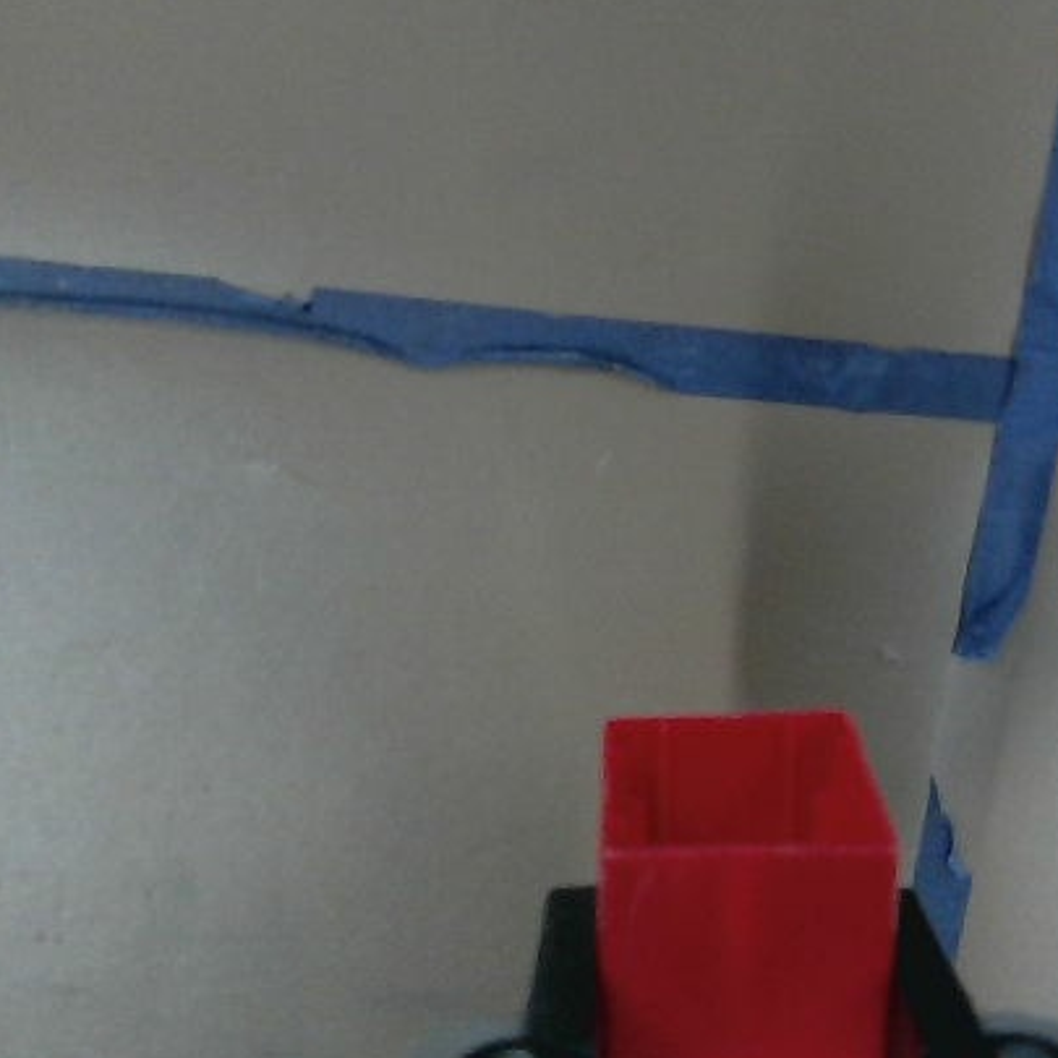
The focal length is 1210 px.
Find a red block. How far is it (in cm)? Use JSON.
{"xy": [717, 816], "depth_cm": 15.9}
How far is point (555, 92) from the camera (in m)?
0.164
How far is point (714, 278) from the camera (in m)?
0.172
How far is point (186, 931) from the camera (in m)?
0.195
